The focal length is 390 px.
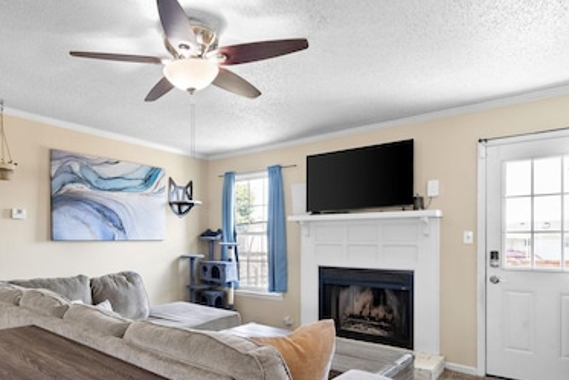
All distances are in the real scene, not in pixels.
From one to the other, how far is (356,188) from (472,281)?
4.61ft

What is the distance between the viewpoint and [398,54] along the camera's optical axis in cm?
298

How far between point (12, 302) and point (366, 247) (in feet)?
11.4

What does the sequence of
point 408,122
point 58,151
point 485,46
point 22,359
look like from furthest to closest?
point 408,122, point 58,151, point 485,46, point 22,359

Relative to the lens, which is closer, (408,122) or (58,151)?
(58,151)

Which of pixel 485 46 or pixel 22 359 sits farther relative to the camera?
pixel 485 46

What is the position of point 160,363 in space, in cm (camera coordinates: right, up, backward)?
(-44, -62, -128)

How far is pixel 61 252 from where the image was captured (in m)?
3.78

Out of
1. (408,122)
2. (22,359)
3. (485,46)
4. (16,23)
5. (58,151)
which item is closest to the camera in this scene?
(22,359)

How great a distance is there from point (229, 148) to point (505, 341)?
3708mm

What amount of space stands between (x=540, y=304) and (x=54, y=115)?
4.77 metres

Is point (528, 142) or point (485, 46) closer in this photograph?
point (485, 46)

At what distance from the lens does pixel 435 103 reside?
160 inches

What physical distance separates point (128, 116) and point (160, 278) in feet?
7.14

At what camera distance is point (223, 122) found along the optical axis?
4265 millimetres

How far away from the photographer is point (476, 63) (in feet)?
10.6

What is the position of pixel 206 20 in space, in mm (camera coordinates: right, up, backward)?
(-462, 939, -2292)

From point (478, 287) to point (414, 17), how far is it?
2.57m

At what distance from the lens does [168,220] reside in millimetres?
5102

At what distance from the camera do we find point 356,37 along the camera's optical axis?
269 cm

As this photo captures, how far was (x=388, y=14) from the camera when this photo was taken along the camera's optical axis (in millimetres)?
2466

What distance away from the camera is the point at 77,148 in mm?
4038

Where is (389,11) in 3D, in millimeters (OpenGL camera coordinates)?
(532, 953, -2436)
